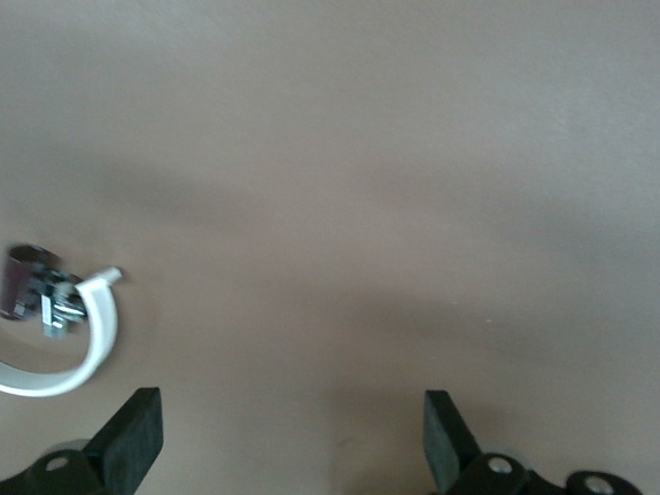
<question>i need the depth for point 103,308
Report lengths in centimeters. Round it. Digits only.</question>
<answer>38</answer>
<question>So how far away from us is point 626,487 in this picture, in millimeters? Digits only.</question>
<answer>98</answer>
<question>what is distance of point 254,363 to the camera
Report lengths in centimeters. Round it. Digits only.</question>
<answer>41</answer>
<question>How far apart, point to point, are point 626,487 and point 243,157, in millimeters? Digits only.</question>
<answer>307</answer>
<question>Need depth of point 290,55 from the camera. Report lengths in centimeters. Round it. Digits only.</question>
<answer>32</answer>
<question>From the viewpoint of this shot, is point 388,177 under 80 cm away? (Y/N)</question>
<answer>Y.</answer>
